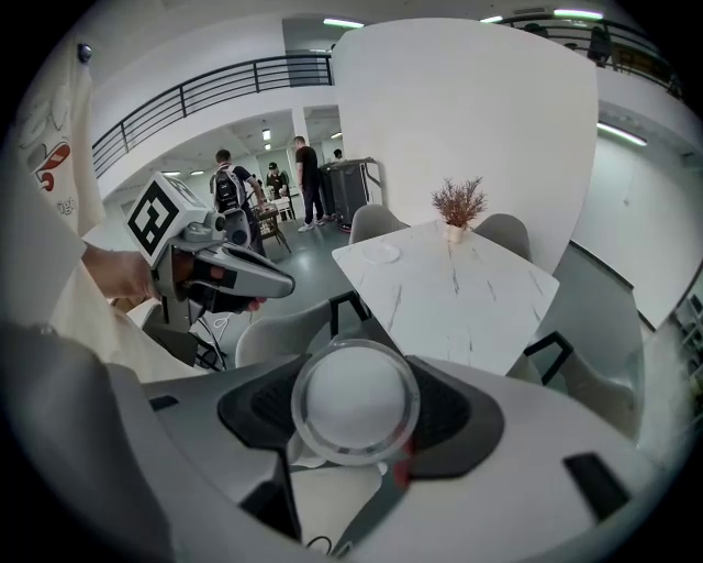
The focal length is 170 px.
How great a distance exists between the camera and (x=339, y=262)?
64.4cm

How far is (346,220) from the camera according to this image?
256.0cm

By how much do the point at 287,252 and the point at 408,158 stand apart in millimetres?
2147

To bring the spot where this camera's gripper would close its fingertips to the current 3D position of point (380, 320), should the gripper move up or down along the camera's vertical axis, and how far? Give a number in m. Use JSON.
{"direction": "down", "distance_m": 0.057}

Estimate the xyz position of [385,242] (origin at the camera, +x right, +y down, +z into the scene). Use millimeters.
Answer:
(128, -161, 732)

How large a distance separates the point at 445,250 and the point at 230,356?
169.9 cm

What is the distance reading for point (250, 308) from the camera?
0.184m

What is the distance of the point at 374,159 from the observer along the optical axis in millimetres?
2217

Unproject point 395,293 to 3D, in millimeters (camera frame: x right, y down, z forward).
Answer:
(118, 44, 488)

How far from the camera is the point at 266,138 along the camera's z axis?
3471mm

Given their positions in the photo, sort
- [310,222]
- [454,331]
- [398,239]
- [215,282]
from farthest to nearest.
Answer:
1. [310,222]
2. [398,239]
3. [454,331]
4. [215,282]

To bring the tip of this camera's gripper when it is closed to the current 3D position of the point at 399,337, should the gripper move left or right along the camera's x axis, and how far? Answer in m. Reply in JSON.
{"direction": "right", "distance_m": 0.109}

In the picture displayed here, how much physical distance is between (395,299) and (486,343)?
10.32 inches

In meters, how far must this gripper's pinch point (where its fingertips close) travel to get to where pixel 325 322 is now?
0.624

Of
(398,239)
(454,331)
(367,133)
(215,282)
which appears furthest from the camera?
(367,133)

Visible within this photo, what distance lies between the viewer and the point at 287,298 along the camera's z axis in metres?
1.625

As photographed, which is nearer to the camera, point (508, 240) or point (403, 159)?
point (508, 240)

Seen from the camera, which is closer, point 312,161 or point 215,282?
point 215,282

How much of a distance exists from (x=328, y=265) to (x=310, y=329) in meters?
1.459

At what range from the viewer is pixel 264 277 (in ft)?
0.507

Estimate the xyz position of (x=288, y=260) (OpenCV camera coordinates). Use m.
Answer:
(-0.960, -0.256, 2.228)

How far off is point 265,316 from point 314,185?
7.561 feet

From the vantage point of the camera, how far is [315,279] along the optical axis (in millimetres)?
1824

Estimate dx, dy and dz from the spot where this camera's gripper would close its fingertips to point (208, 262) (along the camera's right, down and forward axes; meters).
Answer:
(-0.133, -0.068, 0.019)

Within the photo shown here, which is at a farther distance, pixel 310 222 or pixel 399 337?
pixel 310 222

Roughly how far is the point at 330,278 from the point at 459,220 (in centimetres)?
143.4

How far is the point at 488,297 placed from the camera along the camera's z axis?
0.426 m
